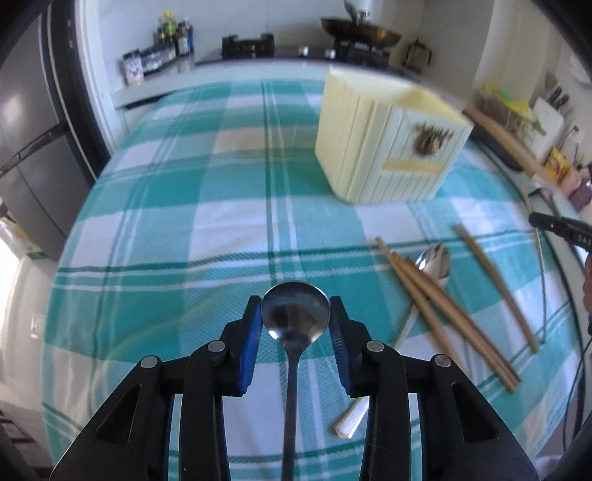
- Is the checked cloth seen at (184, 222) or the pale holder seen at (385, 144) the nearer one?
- The pale holder
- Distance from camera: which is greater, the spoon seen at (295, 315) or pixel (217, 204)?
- Pixel (217, 204)
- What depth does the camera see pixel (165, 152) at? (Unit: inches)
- 11.9 in
